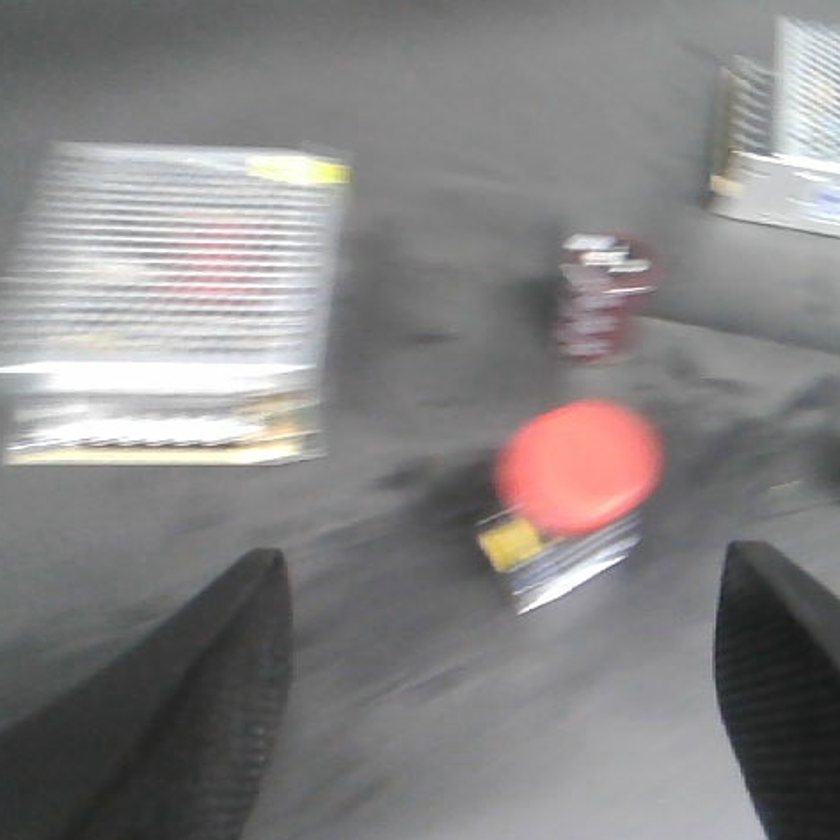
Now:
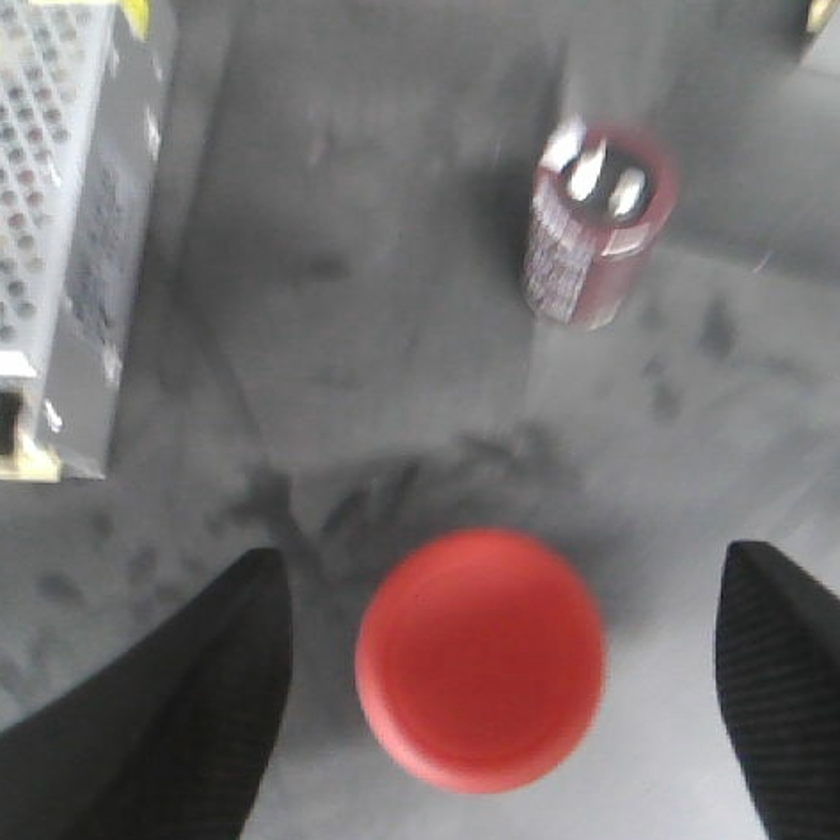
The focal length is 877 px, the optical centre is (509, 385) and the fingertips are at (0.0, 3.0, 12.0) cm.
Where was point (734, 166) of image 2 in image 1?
[678, 272]
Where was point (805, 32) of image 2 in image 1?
[710, 192]
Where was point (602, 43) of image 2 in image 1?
[588, 208]
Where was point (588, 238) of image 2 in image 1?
[610, 285]
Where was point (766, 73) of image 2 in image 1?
[689, 218]
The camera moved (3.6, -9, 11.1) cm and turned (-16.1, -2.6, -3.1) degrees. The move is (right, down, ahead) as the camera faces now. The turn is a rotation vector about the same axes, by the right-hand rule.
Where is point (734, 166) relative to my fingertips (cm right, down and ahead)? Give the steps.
Same point in image 1: (678, 272)
Lens distortion: small
With the camera's turn undone = (678, 272) rotated by (16.1, 2.6, 3.1) degrees = (749, 14)
Shift in y = 14 - 166 = -152 px
Pixels from centre = 14 - 385 = -371 px
Depth = (focal length * move down - pixels from centre * move ahead) / shift = (877 * (-9) - (-371) * 11.1) / (-152) = (-7893 - (-4118.1)) / (-152) = -3774.9 / (-152) = 24.8 cm
Right of the camera = (x - centre x) * depth / focal length = (734 - 509) * 24.8 / 877 = 6.4 cm
Down from the camera = (y - centre y) * depth / focal length = (166 - 385) * 24.8 / 877 = -6.2 cm
From the fingertips = (right, down, depth) - fingertips = (6.4, -6.2, 24.8) - (0.0, 3.0, 12.0) = (6.4, -9.2, 12.8) cm
Between the fingers? no
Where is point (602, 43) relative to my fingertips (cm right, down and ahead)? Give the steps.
Same point in image 1: (588, 208)
Lens distortion: small
With the camera's turn undone = (588, 208) rotated by (16.1, 2.6, 3.1) degrees = (657, -67)
Shift in y = -67 - 43 = -110 px
Pixels from centre = -67 - 385 = -452 px
Depth = (focal length * move down - pixels from centre * move ahead) / shift = (877 * (-9) - (-452) * 11.1) / (-110) = (-7893 - (-5017.2)) / (-110) = -2875.8 / (-110) = 26.1 cm
Right of the camera = (x - centre x) * depth / focal length = (602 - 509) * 26.1 / 877 = 2.8 cm
Down from the camera = (y - centre y) * depth / focal length = (43 - 385) * 26.1 / 877 = -10.2 cm
From the fingertips = (right, down, depth) - fingertips = (2.8, -10.2, 26.1) - (0.0, 3.0, 12.0) = (2.8, -13.2, 14.1) cm
Between the fingers? no
